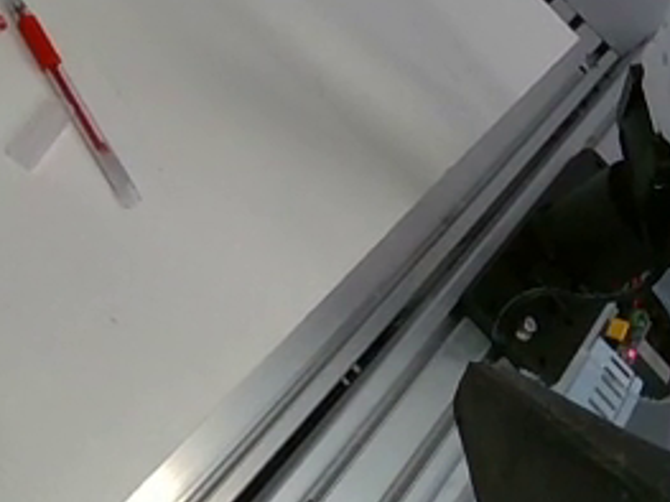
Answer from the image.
Query: quick q: the surface at (312, 80) under 30 centimeters from the cam?
Result: No.
Query: quick q: the surface at (143, 414) under 30 centimeters from the cam?
Result: No.
Query: quick q: the surface at (243, 419) under 30 centimeters from the cam?
Result: No.
Query: quick q: the surface at (225, 414) under 30 centimeters from the cam?
Result: No.
Query: quick q: the surface at (416, 220) under 31 centimeters from the cam?
Result: No.
Query: quick q: the surface at (52, 90) under 20 centimeters from the cam?
Result: No.
Query: What's the depth to the surface at (128, 118)? Tell me briefly.
Result: Maybe 49.8 centimeters.
